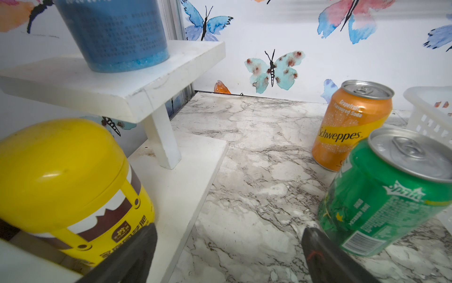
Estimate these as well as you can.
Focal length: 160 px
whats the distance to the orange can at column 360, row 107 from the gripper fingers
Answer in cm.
19.8 centimeters in a straight line.
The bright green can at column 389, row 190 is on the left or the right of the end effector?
Right.
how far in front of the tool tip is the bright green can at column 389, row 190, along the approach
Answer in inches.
Approximately 0.9 inches.
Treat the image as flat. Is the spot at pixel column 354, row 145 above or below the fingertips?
The spot at pixel column 354, row 145 appears above the fingertips in the image.
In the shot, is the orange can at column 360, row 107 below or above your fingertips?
The orange can at column 360, row 107 appears above the fingertips in the shot.
